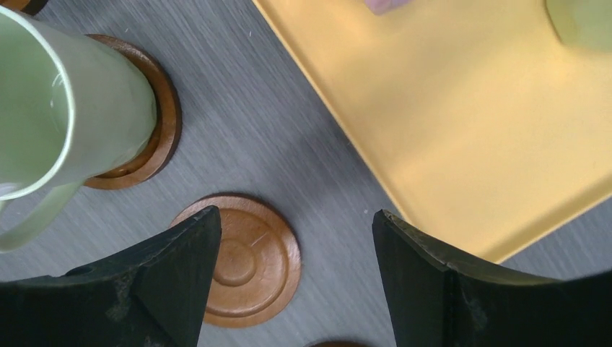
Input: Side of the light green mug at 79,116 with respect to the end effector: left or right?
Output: left
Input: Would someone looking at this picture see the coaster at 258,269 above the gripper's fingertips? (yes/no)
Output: No
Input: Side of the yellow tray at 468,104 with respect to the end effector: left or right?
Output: right
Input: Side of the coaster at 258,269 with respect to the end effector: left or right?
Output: left
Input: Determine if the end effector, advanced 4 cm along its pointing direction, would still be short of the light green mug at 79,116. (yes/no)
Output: No
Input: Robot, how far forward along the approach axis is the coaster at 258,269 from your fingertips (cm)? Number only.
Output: 1.9
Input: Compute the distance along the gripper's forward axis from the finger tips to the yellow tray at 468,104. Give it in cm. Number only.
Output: 9.9
